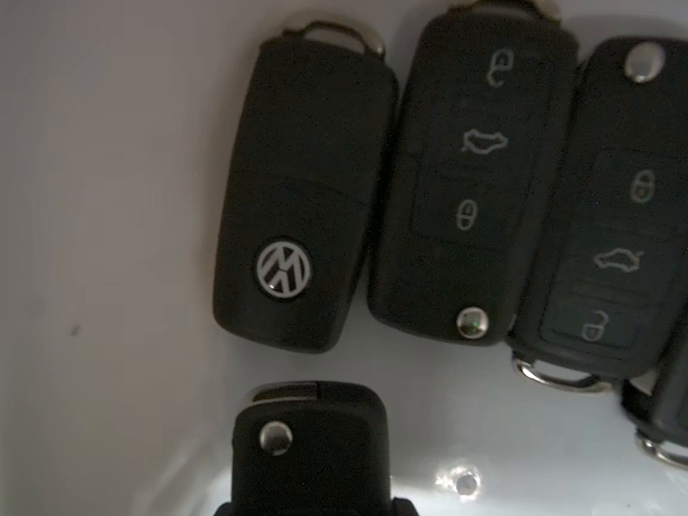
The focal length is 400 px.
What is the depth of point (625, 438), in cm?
10.3
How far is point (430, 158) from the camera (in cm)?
8.2
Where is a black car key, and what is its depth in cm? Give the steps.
Location: (321, 98)
Opposite edges: (230, 166), (375, 197)
Apparent span = sqrt((375 - 230)**2 + (197 - 166)**2) = 148 px
Physical span ~ 3.2 cm
Distance from the camera = focal length * physical span / apparent span = 400 * 3.2 / 148 = 8.6 cm
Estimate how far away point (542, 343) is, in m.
0.09
